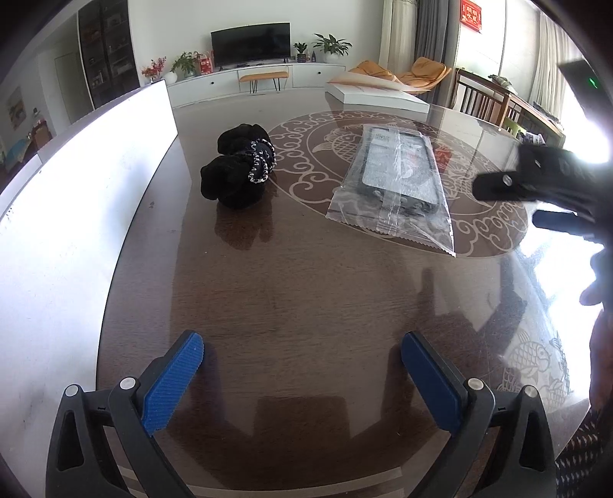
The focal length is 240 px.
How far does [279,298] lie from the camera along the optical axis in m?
0.133

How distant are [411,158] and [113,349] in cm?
30.8

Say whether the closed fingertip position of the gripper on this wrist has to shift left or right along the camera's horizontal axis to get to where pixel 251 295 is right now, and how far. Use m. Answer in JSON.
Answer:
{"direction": "left", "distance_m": 0.028}

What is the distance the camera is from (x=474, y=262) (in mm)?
147

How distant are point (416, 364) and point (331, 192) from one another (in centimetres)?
14.8

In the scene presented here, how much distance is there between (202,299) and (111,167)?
142mm

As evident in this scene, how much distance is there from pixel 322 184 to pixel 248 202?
0.069 m

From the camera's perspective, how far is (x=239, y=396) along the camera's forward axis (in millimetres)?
100

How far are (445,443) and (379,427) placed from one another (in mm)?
42

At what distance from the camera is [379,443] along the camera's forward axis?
84 mm

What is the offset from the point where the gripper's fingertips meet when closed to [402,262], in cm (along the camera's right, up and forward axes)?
(6.9, 3.7, 1.7)

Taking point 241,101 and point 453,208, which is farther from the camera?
point 241,101

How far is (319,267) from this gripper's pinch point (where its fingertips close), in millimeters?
39

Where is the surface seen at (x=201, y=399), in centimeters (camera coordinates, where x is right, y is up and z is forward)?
(-5.0, -6.7, 9.8)

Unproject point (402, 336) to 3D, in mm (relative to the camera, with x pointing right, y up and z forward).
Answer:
(56, -38, 118)

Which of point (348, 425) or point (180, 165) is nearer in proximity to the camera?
point (348, 425)

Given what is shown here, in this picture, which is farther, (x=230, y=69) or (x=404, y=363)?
(x=230, y=69)

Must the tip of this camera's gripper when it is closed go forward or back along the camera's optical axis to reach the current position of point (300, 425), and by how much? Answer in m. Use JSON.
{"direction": "back", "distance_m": 0.039}

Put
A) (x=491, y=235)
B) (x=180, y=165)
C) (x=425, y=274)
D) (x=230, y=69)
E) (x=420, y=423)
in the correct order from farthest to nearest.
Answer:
(x=230, y=69), (x=180, y=165), (x=491, y=235), (x=425, y=274), (x=420, y=423)

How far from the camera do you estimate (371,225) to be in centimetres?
15.9

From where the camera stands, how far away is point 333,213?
0.164 m

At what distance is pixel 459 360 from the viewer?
106 mm

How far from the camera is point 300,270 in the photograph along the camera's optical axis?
14.4 centimetres

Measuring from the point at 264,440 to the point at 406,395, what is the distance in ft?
0.239

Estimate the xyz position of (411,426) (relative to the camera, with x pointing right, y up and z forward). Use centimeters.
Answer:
(5.5, -7.9, 8.8)

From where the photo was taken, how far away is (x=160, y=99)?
22.0 centimetres

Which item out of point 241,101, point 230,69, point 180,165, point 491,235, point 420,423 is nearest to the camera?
point 420,423
